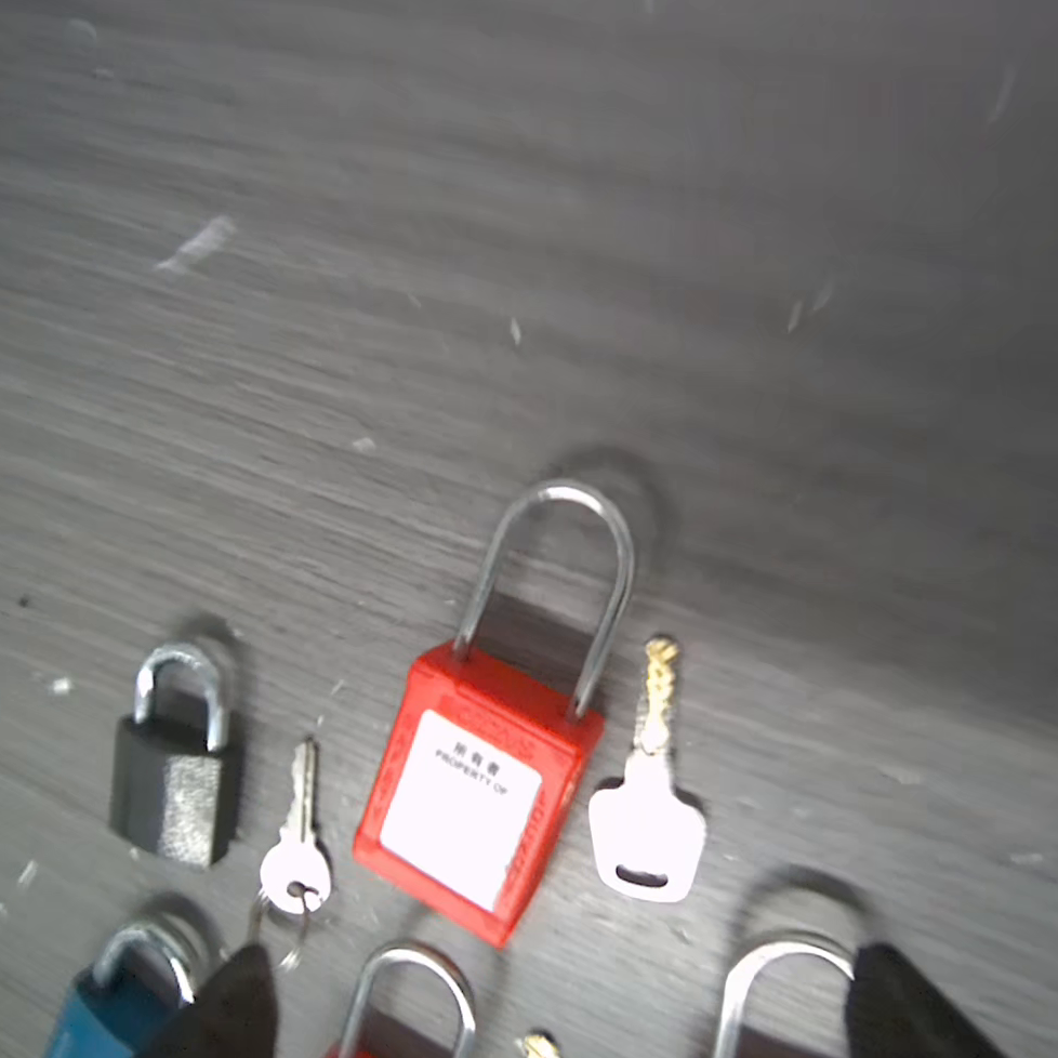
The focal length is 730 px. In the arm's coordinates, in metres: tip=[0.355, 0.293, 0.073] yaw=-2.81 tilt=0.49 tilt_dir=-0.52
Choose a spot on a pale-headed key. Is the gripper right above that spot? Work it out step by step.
Pale-headed key: at (645, 820)
Where the gripper would land: (665, 786)
Gap right in the image ~ -0.005 m
Gap up in the image ~ -0.008 m
Image right, in the arm's axes = (cos(yaw), sin(yaw)) = (cos(-2.81), sin(-2.81)) = (-0.946, -0.326)
Image up, in the arm's axes = (-sin(yaw), cos(yaw)) = (0.326, -0.946)
Move = gap right * image right + gap up * image up = -0.005 * (-0.946, -0.326) + (-0.008) * (0.326, -0.946) = (0.002, 0.009) m
Goal = tip + move = (0.355, 0.293) + (0.002, 0.009) = (0.357, 0.302) m
Distance to move = sqrt(0.002**2 + 0.009**2) = 0.009 m
Lined up (within 0.02 m)? 0.009 < 0.02, so yes
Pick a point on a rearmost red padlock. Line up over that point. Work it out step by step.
Rearmost red padlock: at (466, 809)
Where the gripper would land: (665, 786)
Gap right in the image ~ -0.037 m
Gap up in the image ~ -0.002 m
Image right, in the arm's axes = (cos(yaw), sin(yaw)) = (cos(-2.81), sin(-2.81)) = (-0.946, -0.326)
Image up, in the arm's axes = (-sin(yaw), cos(yaw)) = (0.326, -0.946)
Move = gap right * image right + gap up * image up = -0.037 * (-0.946, -0.326) + (-0.002) * (0.326, -0.946) = (0.034, 0.014) m
Goal = tip + move = (0.355, 0.293) + (0.034, 0.014) = (0.389, 0.307) m
Distance to move = sqrt(0.034**2 + 0.014**2) = 0.037 m
Already lined up (within 0.02 m)? 0.037 >= 0.02, so no
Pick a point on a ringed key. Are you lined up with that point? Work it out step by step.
Ringed key: at (299, 858)
Where the gripper would land: (665, 786)
Gap right in the image ~ -0.092 m
Gap up in the image ~ -0.028 m
Image right, in the arm's axes = (cos(yaw), sin(yaw)) = (cos(-2.81), sin(-2.81)) = (-0.946, -0.326)
Image up, in the arm's axes = (-sin(yaw), cos(yaw)) = (0.326, -0.946)
Move = gap right * image right + gap up * image up = -0.092 * (-0.946, -0.326) + (-0.028) * (0.326, -0.946) = (0.078, 0.056) m
Goal = tip + move = (0.355, 0.293) + (0.078, 0.056) = (0.433, 0.349) m
Distance to move = sqrt(0.078**2 + 0.056**2) = 0.096 m
Lined up (within 0.02 m)? 0.096 >= 0.02, so no
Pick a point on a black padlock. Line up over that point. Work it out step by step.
Black padlock: at (174, 777)
Where the gripper would land: (665, 786)
Gap right in the image ~ -0.119 m
Gap up in the image ~ -0.007 m
Image right, in the arm's axes = (cos(yaw), sin(yaw)) = (cos(-2.81), sin(-2.81)) = (-0.946, -0.326)
Image up, in the arm's axes = (-sin(yaw), cos(yaw)) = (0.326, -0.946)
Move = gap right * image right + gap up * image up = -0.119 * (-0.946, -0.326) + (-0.007) * (0.326, -0.946) = (0.110, 0.045) m
Goal = tip + move = (0.355, 0.293) + (0.110, 0.045) = (0.465, 0.338) m
Distance to move = sqrt(0.110**2 + 0.045**2) = 0.119 m
Already lined up (within 0.02 m)? 0.119 >= 0.02, so no
